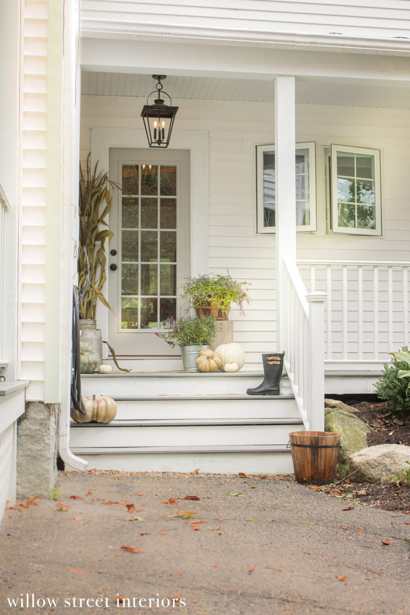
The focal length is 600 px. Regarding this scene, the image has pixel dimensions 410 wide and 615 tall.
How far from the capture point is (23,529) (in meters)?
2.49

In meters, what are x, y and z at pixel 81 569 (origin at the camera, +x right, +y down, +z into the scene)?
(-0.44, 0.92, 2.12)

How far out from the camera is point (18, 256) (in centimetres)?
305

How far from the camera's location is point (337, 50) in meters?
4.89

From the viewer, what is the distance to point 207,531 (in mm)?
2617

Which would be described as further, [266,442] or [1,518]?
[266,442]

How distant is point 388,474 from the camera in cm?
373

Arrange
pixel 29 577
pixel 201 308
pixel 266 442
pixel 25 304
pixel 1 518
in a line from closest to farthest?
1. pixel 29 577
2. pixel 1 518
3. pixel 25 304
4. pixel 266 442
5. pixel 201 308

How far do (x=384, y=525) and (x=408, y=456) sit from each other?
2.88 feet

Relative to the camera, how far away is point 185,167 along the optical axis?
6.23 meters

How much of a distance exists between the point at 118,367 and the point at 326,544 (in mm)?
3079

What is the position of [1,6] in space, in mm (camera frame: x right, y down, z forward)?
(-875, -1295, 2586)

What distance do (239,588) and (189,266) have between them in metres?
4.34

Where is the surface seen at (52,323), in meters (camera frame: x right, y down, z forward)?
(-0.79, 0.08, 3.12)

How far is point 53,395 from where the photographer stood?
3070 mm

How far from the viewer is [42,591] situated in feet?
6.41

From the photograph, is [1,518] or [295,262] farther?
[295,262]

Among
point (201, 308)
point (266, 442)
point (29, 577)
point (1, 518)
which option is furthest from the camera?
point (201, 308)

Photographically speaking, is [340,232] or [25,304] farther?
[340,232]

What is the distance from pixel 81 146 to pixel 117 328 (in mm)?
1851

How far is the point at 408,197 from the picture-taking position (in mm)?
6484

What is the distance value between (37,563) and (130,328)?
3991 mm

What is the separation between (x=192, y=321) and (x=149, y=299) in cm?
96
